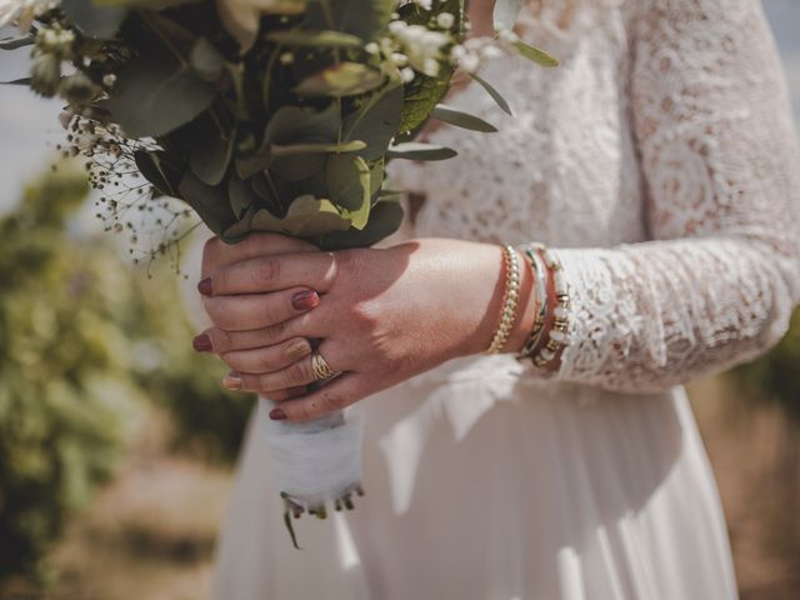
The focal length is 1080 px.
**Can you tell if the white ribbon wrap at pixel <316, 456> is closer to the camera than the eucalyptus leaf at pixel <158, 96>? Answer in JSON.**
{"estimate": false}

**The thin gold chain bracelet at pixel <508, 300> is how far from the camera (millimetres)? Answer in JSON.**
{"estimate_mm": 631}

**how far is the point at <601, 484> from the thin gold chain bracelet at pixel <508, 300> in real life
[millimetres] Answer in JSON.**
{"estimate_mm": 182}

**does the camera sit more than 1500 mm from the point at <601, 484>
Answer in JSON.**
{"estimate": false}

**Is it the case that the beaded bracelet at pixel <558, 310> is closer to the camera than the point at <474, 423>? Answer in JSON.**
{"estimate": true}

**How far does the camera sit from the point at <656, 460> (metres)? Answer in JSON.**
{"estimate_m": 0.758}

